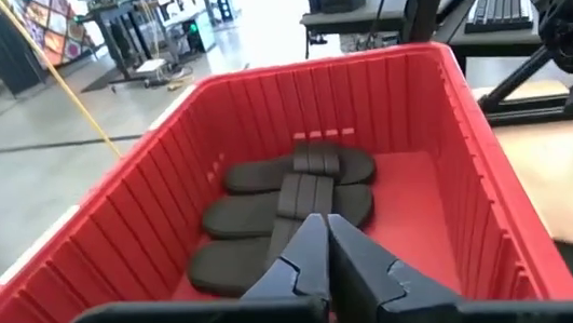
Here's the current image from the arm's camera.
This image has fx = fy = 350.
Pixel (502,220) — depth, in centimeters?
It's about 25 centimeters away.
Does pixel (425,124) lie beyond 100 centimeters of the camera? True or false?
false
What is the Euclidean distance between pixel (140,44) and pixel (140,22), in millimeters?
Best guess: 291 millimeters.
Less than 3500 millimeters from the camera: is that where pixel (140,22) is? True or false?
false
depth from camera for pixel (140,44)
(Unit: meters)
Depth: 4.76 meters.
